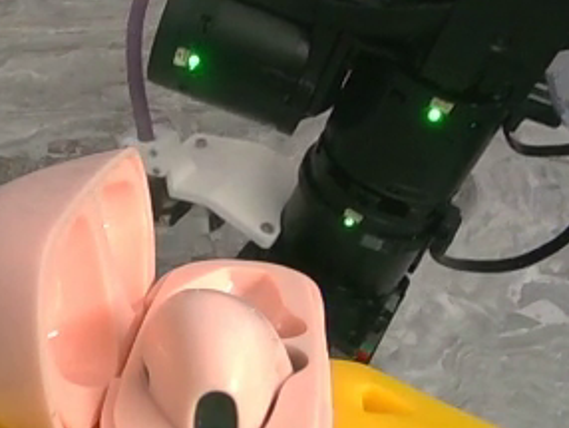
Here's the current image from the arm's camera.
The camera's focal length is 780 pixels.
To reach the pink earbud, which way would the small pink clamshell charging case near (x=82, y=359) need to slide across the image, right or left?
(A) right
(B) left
A
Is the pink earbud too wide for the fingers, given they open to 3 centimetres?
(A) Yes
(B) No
B
